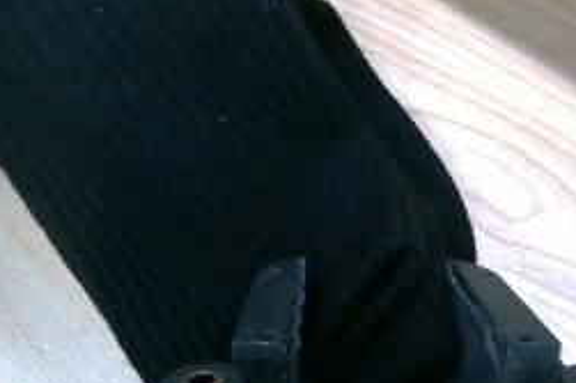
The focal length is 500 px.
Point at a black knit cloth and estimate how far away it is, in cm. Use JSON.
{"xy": [189, 122], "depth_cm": 9.6}
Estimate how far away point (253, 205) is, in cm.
9.8
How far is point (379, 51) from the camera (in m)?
0.134
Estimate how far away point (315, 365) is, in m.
0.090
